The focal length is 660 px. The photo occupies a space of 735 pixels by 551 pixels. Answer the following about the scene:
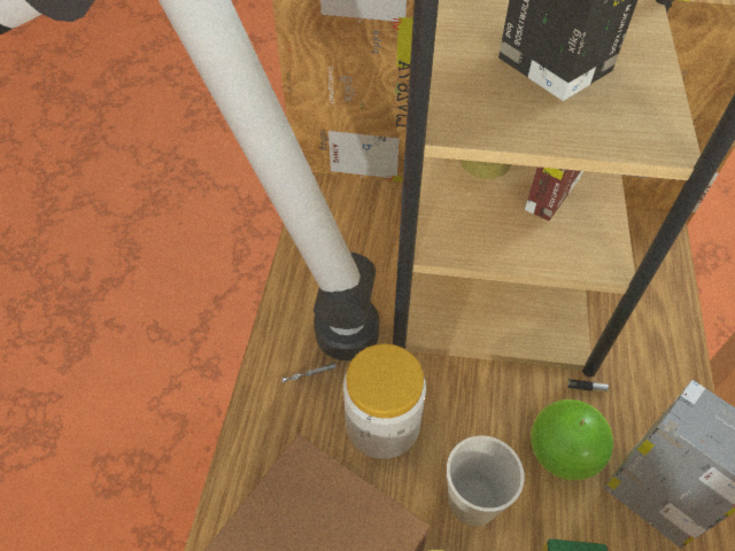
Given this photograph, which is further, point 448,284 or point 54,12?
point 448,284

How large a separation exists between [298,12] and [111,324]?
1.157 meters

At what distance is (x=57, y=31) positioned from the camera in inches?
94.98

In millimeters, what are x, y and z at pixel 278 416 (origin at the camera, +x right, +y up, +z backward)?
(-99, -157, -737)

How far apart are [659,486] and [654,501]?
0.031 metres

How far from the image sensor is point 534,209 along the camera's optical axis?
0.683 meters

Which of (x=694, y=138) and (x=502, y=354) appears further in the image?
(x=502, y=354)

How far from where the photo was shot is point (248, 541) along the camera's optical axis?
0.572 m

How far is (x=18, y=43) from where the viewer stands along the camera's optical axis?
2.371 metres

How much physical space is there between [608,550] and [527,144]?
1.353ft

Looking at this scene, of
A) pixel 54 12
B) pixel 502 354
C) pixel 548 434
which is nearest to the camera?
pixel 54 12

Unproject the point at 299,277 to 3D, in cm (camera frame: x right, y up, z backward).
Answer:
(-8.8, -0.2, -85.0)

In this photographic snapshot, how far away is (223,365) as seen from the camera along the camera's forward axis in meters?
1.602

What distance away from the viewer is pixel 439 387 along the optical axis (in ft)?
2.487

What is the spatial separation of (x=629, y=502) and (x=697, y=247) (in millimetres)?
1355

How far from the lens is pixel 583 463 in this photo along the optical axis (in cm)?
64.4

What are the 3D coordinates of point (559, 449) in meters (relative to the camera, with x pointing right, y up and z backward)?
(0.189, -0.170, -0.648)

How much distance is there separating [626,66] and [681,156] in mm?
115

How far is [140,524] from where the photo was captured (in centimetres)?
138.2

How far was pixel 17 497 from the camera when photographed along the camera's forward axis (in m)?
1.414

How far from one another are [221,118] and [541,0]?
1749 millimetres

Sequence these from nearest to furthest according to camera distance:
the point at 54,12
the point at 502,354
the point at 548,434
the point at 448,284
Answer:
the point at 54,12, the point at 548,434, the point at 502,354, the point at 448,284
